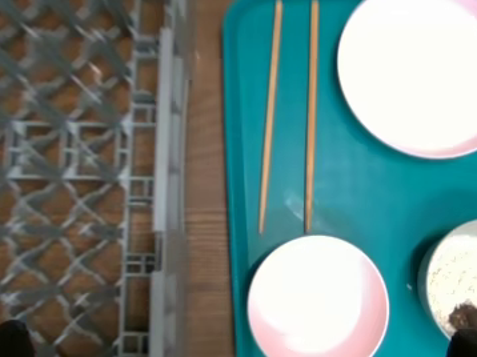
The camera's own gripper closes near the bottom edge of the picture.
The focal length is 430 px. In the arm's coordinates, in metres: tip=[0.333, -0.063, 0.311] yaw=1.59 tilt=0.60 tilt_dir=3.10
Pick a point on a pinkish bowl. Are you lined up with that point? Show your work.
Pinkish bowl: at (317, 293)
Spot straight below the gripper: (225, 277)
Error right in the image: about 0.086 m
Error up in the image: about -0.014 m
Image right, in the arm's axes = (cos(yaw), sin(yaw)) = (cos(1.59), sin(1.59)) = (-0.019, 1.000)
Image up, in the arm's axes = (-sin(yaw), cos(yaw)) = (-1.000, -0.019)
Move = error right * image right + error up * image up = 0.086 * (-0.019, 1.000) + (-0.014) * (-1.000, -0.019) = (0.012, 0.086) m
Target = tip + move = (0.333, -0.063) + (0.012, 0.086) = (0.345, 0.023) m
Length of the move = sqrt(0.012^2 + 0.086^2) = 0.087 m
Lined up (within 0.02 m)? 0.087 >= 0.02, so no
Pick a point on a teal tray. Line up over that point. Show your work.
Teal tray: at (392, 197)
Spot straight below the gripper: (225, 277)
Error right in the image: about 0.163 m
Error up in the image: about 0.078 m
Image right, in the arm's axes = (cos(yaw), sin(yaw)) = (cos(1.59), sin(1.59)) = (-0.019, 1.000)
Image up, in the arm's axes = (-sin(yaw), cos(yaw)) = (-1.000, -0.019)
Move = error right * image right + error up * image up = 0.163 * (-0.019, 1.000) + 0.078 * (-1.000, -0.019) = (-0.081, 0.162) m
Target = tip + move = (0.333, -0.063) + (-0.081, 0.162) = (0.252, 0.099) m
Length of the move = sqrt((-0.081)^2 + 0.162^2) = 0.181 m
Lined up before moving (within 0.02 m)? 0.181 >= 0.02, so no
